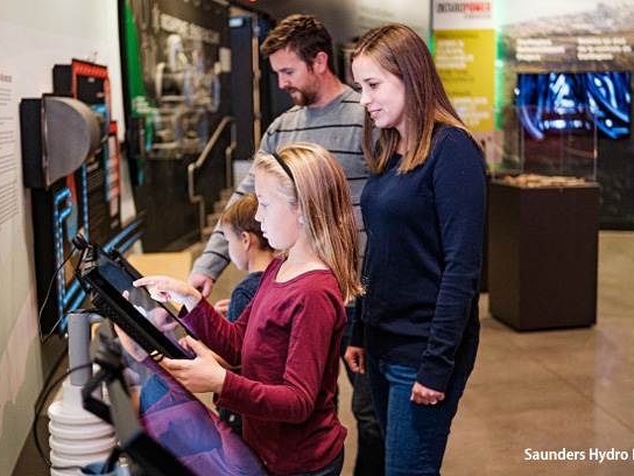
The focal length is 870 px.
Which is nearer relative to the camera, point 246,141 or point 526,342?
point 526,342

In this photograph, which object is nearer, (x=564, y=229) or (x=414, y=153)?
(x=414, y=153)

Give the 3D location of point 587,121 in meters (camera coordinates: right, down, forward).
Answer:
(1.90, -0.82, 6.03)

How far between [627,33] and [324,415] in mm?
10625

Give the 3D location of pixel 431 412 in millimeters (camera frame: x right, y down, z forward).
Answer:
(279, 424, 2100)

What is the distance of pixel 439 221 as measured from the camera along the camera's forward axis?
2052 mm

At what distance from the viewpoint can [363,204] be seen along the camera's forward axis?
2245 millimetres

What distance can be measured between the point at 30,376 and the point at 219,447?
7.46ft

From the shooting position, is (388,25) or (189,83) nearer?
(388,25)

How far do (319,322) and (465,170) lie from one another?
1.91 feet

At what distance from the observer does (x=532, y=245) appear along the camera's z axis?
574 centimetres

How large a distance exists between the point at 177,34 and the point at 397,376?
6.33 meters

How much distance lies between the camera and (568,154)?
5.87 meters

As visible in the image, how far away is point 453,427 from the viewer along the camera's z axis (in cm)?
407

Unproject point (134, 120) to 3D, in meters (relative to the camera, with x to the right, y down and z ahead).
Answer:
(-1.25, -0.81, 6.03)

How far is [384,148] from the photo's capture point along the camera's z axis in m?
2.22

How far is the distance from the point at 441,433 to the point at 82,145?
1.82 m

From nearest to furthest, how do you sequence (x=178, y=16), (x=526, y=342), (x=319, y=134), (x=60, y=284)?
(x=319, y=134)
(x=60, y=284)
(x=526, y=342)
(x=178, y=16)

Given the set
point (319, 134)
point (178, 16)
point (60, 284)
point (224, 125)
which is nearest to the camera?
point (319, 134)

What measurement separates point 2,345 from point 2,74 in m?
0.92

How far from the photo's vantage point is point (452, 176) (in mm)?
2012

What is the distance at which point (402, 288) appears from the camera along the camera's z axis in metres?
2.11

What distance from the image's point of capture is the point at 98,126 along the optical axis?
11.7 ft
